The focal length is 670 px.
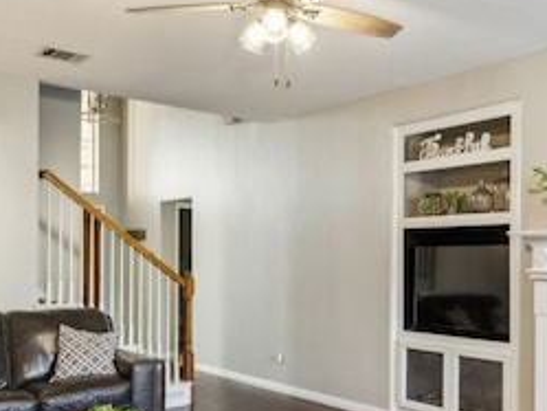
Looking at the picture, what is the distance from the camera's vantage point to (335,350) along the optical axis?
6037 mm

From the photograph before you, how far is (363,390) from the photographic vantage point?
18.7 ft

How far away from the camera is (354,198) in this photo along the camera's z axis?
5.93 metres

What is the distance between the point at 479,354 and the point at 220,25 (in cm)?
293

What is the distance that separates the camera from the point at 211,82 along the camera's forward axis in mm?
5442

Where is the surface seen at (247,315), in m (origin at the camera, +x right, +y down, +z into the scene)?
(-0.26, 1.19, 7.15)

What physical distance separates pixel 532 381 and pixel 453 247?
47.7 inches

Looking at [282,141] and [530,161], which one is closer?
[530,161]

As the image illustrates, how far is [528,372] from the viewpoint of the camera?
14.4 feet

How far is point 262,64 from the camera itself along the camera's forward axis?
16.2ft

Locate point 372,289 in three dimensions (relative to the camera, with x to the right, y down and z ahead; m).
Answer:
(0.87, 0.73, 5.70)

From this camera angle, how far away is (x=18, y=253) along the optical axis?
5563 mm

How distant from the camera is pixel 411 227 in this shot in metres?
5.41

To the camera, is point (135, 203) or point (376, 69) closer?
point (376, 69)

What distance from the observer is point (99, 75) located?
5.40 m

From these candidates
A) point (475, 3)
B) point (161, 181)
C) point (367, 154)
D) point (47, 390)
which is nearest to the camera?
point (475, 3)

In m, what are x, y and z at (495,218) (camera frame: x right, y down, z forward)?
(1.64, 0.10, 4.76)

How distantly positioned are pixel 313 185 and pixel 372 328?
153cm

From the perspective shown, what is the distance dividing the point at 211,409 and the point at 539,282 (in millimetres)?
3116

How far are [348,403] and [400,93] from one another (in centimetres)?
275

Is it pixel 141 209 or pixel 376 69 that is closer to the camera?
pixel 376 69

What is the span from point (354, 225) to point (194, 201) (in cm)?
275

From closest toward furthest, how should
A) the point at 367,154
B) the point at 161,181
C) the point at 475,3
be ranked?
the point at 475,3, the point at 367,154, the point at 161,181
